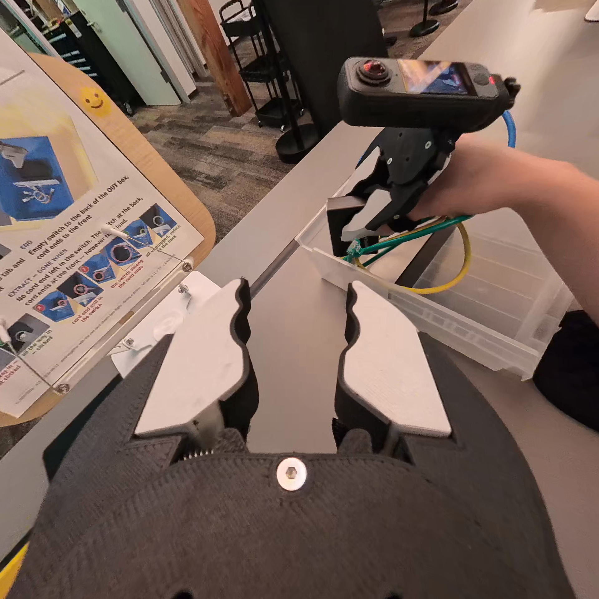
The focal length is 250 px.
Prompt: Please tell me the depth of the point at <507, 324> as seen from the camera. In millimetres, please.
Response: 310 mm.

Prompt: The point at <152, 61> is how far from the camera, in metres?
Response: 3.017 m.

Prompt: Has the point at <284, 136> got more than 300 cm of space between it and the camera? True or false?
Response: False.

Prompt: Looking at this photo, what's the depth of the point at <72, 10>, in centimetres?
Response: 306.8 cm.

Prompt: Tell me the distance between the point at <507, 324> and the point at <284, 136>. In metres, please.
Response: 2.137 m.

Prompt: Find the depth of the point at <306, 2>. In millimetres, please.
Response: 649 mm.

